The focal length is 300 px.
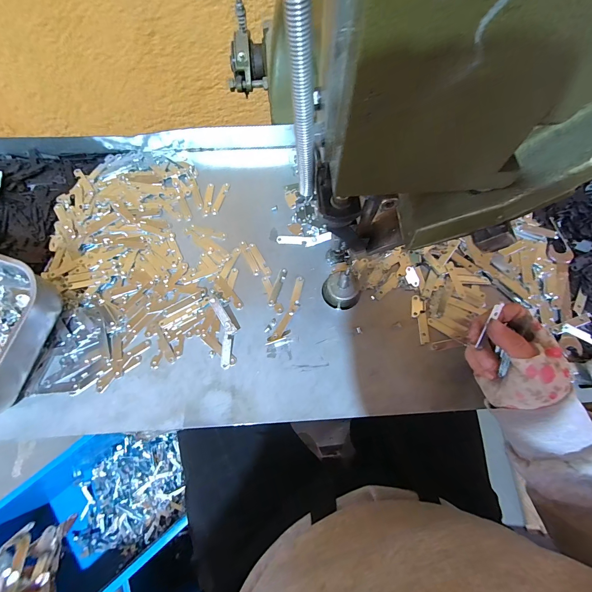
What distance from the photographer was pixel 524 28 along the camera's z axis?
0.09 m

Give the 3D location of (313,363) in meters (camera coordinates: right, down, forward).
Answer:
(0.021, 0.078, 0.355)

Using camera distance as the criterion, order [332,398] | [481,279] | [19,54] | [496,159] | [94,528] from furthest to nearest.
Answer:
[19,54], [94,528], [481,279], [332,398], [496,159]

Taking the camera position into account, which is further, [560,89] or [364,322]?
[364,322]

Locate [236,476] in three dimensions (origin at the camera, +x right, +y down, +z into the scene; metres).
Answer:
(-0.086, 0.261, 0.441)

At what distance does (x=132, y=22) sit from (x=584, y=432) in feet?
4.62

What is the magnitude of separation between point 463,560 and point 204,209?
1.513ft

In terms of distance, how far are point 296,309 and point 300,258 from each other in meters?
0.07

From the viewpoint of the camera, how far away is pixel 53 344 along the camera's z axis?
0.36 m

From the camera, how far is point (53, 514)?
81.7cm

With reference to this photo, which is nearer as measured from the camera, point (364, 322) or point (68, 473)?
point (364, 322)

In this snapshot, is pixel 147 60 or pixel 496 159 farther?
pixel 147 60

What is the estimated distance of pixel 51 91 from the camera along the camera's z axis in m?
1.07

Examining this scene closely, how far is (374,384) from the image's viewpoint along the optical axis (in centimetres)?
34.8

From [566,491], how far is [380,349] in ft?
0.66

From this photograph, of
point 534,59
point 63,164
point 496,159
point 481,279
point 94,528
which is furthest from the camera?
point 94,528

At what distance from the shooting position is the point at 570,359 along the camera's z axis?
0.35 meters

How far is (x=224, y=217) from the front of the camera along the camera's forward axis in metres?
0.43

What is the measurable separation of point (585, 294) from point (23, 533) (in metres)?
0.71

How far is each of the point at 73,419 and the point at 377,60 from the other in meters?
0.42

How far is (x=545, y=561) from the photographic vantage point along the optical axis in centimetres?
23.4

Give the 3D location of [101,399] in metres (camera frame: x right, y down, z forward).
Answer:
(-0.220, 0.116, 0.342)

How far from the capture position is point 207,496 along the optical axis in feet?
1.46
